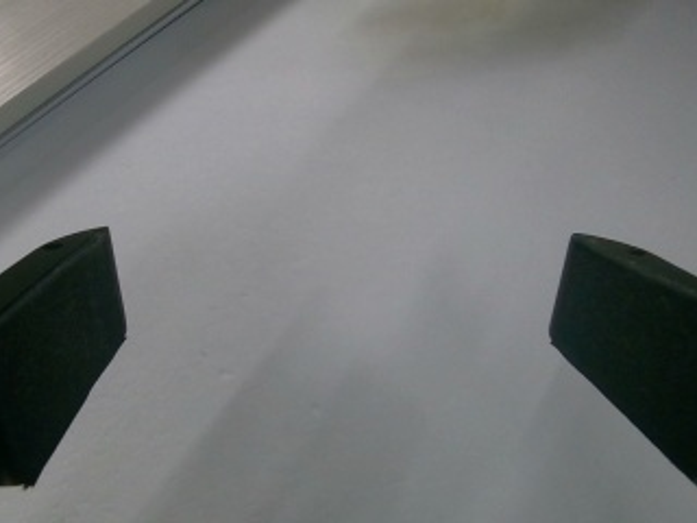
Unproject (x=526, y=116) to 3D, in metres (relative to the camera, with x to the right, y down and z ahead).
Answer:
(0.068, -0.056, 0.188)

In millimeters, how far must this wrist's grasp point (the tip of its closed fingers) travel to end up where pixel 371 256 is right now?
46

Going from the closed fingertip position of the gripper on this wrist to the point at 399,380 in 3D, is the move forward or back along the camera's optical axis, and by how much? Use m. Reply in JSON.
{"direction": "forward", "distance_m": 0.024}

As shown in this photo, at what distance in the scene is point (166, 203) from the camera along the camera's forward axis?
170 millimetres

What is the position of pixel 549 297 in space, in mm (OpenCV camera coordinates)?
(61, 11, 149)

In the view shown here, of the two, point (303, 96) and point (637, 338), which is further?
point (303, 96)

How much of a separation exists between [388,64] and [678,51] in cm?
11.7

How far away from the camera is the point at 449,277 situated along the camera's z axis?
15.3cm

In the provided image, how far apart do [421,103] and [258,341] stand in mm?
116

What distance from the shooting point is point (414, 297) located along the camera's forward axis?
0.489 feet

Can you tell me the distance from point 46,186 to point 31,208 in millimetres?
11

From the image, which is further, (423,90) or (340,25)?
(340,25)

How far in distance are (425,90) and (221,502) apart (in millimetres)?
166

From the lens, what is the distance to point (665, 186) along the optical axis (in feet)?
0.558

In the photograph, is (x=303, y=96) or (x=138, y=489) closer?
(x=138, y=489)

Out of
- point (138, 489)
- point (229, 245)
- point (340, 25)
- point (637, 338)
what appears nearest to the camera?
point (637, 338)

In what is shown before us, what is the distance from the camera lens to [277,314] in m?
0.146

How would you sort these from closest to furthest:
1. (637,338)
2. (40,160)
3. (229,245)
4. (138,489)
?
(637,338) → (138,489) → (229,245) → (40,160)

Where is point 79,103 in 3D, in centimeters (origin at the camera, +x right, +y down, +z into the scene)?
(-12.0, -7.0, 19.9)

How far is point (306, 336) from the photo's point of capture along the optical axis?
0.143 m

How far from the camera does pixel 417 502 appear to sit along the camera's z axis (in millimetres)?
120

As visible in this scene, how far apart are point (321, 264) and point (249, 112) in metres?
0.080

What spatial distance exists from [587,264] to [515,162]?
101mm

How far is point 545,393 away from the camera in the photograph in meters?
0.134

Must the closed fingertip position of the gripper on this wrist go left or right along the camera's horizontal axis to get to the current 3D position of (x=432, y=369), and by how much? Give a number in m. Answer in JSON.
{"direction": "right", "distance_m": 0.024}

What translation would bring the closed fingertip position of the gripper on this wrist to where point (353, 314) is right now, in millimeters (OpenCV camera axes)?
(2, 14, 34)

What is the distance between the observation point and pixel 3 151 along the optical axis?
185mm
